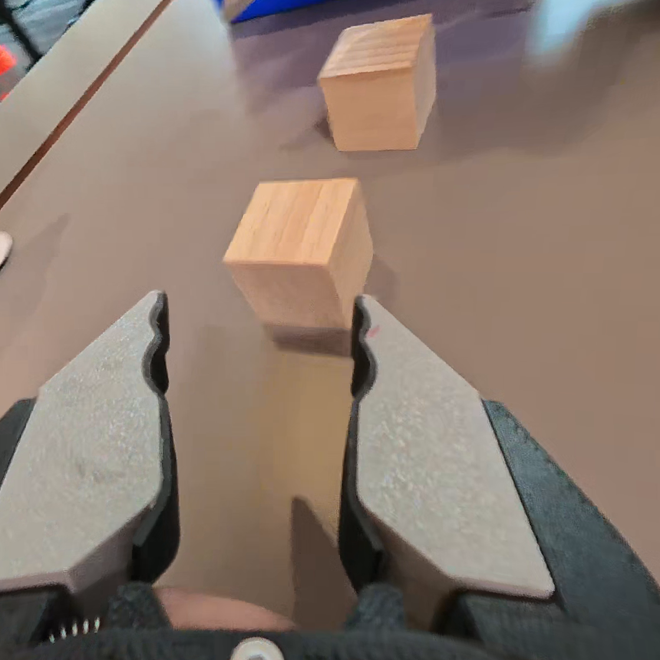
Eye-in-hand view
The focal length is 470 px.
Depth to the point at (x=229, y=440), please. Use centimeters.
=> approx. 21.7 centimeters
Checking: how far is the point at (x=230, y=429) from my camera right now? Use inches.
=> approx. 8.7 inches
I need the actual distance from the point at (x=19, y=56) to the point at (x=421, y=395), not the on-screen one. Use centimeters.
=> approx. 416.4 centimeters
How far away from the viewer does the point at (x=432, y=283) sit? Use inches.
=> approx. 9.5 inches
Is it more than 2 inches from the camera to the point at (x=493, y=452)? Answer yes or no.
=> yes
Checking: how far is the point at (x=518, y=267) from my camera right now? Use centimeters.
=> approx. 23.5 centimeters
